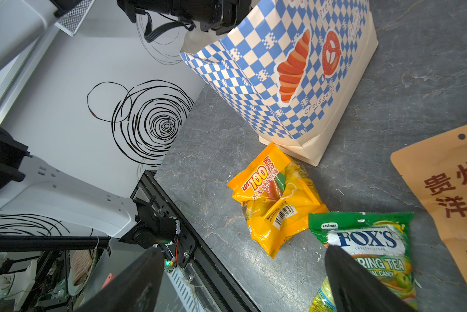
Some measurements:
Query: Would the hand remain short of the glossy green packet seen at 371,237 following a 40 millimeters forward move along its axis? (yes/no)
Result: Yes
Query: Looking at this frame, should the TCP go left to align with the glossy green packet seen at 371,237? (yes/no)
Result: No
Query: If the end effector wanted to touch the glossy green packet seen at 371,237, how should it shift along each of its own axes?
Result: Right by 174 millimeters, then down by 109 millimeters, then forward by 98 millimeters
